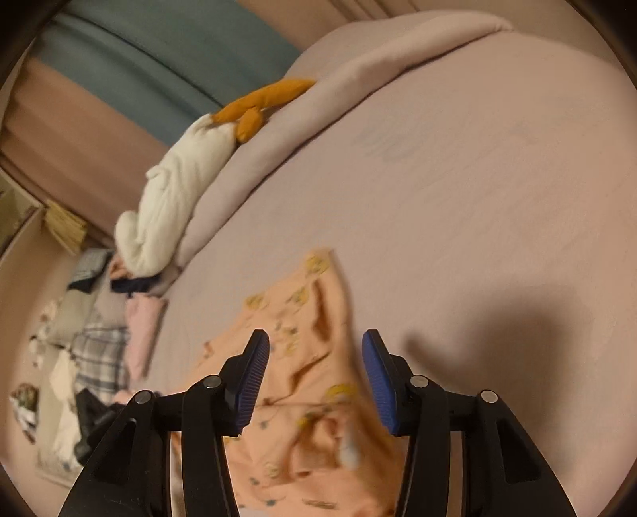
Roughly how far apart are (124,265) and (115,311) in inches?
11.92

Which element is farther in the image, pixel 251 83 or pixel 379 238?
pixel 251 83

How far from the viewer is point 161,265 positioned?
23.58 inches

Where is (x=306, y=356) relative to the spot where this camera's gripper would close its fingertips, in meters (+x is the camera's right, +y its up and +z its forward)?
(-0.010, -0.031, 0.061)

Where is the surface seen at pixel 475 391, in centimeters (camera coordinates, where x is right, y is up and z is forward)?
(9.3, -7.0, 11.0)

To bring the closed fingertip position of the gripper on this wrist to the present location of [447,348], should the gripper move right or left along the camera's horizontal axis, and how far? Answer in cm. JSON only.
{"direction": "right", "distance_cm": 8.2}

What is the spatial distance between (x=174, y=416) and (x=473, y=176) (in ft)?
0.836

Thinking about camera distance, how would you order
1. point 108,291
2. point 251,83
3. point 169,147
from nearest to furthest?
point 108,291 → point 251,83 → point 169,147

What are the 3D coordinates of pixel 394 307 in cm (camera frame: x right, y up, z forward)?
(5.8, -2.6, 17.7)

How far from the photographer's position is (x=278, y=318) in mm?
248

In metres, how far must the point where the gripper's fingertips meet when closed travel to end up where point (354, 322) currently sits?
0.072

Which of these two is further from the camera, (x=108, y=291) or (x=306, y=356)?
(x=108, y=291)

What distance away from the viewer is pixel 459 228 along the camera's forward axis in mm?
167

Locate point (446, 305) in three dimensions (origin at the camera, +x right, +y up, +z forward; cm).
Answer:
(8.8, -2.2, 15.0)

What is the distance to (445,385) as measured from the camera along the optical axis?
0.411ft

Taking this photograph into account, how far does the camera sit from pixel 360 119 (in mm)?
356

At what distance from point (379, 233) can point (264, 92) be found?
60.0 centimetres

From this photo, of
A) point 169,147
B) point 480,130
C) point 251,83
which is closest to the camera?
point 480,130

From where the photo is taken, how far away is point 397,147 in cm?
26.1

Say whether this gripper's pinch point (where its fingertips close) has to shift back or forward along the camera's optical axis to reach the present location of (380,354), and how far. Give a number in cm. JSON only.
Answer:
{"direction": "back", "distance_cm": 3.4}

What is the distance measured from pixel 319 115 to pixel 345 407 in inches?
18.24

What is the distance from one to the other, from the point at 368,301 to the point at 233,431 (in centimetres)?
15.2

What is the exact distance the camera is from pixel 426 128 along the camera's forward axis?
0.241 metres

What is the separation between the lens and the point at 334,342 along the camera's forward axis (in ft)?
0.602

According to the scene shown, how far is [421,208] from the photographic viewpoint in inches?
7.89

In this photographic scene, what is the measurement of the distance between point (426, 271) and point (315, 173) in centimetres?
26.1

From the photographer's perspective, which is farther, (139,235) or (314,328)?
(139,235)
